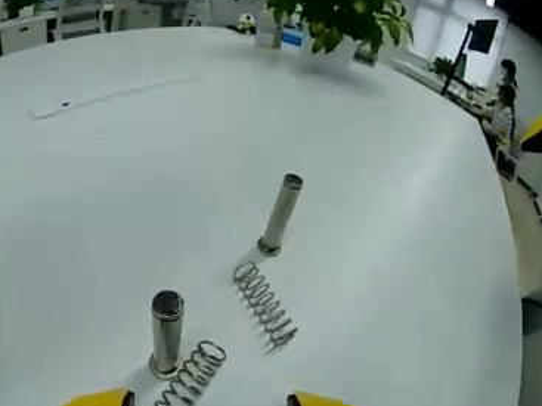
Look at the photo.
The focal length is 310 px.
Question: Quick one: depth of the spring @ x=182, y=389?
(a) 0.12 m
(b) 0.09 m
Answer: a

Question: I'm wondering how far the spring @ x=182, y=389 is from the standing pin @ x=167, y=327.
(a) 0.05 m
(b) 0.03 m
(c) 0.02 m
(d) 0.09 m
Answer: a

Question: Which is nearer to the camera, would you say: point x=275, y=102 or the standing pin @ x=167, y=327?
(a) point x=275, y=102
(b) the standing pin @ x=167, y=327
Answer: b

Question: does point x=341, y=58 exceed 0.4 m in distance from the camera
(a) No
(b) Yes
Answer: b

